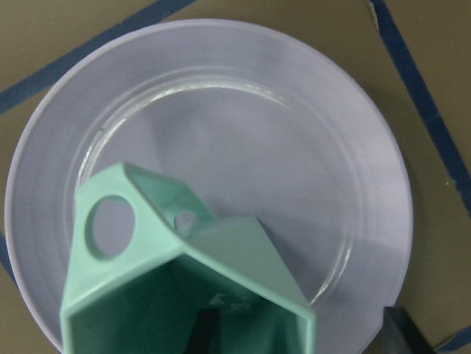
Q: how far to the plate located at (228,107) from gripper tips in each direction
Reply in plain English.
A: 36 millimetres left, 90 millimetres up and 94 millimetres forward from the fingertips.
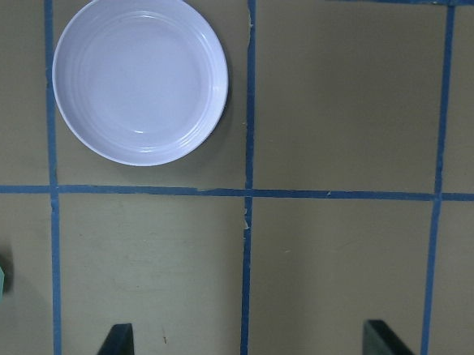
Q: how far to the plate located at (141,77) from gripper tips in each direction
Reply in plain English.
A: 103 millimetres left, 168 millimetres up and 309 millimetres forward from the fingertips.
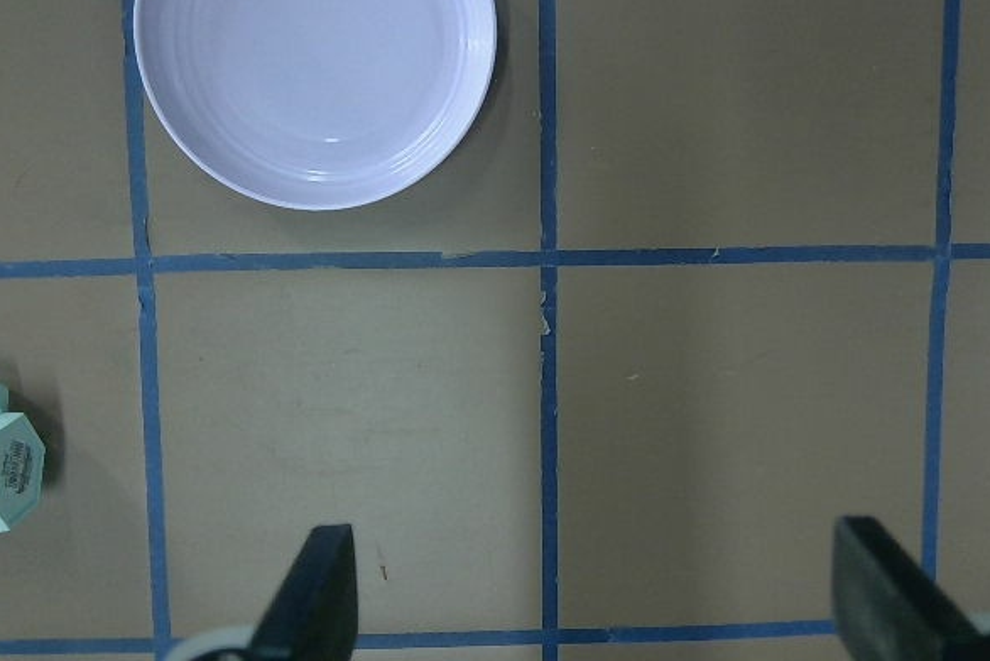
Q: how far to the plate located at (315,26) from gripper tips in each direction
Reply in plain English.
A: 138 millimetres left, 161 millimetres up and 318 millimetres forward from the fingertips.
